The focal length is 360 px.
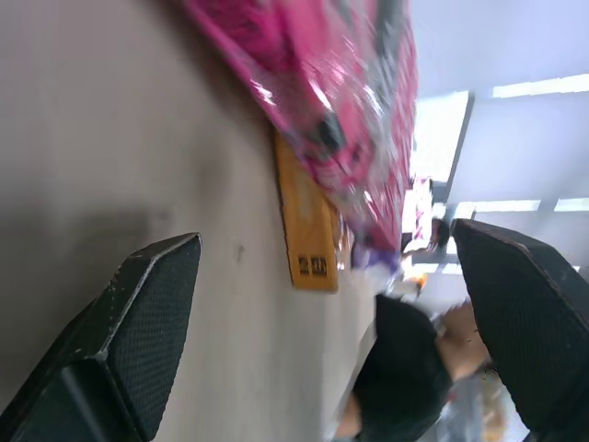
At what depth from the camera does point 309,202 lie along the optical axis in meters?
0.194

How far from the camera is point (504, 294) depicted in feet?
0.250

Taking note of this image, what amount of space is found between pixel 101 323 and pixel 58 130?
0.147 ft

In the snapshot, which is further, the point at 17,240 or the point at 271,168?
the point at 271,168

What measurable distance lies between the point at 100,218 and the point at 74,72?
3.4 centimetres

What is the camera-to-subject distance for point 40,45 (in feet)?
0.240

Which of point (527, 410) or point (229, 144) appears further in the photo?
point (229, 144)

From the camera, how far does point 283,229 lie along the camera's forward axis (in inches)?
8.19

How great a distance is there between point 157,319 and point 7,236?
33 millimetres

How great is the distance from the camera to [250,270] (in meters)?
0.162

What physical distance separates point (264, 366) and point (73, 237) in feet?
0.415

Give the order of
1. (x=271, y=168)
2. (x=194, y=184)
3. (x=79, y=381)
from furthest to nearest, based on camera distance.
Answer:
(x=271, y=168) → (x=194, y=184) → (x=79, y=381)

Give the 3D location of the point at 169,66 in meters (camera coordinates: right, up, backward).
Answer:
(-0.036, 0.045, -0.105)

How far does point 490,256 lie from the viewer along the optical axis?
83mm

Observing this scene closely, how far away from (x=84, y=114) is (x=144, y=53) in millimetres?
26

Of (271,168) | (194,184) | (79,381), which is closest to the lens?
(79,381)

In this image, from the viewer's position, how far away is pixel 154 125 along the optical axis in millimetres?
102

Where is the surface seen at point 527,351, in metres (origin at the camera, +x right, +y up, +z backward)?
(0.045, -0.025, -0.069)

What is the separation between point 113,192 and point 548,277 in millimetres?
97

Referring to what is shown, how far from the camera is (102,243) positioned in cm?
8.9

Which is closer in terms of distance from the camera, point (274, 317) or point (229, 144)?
point (229, 144)

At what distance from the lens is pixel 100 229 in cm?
8.8

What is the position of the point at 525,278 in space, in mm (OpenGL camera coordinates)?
(45, -11, -70)
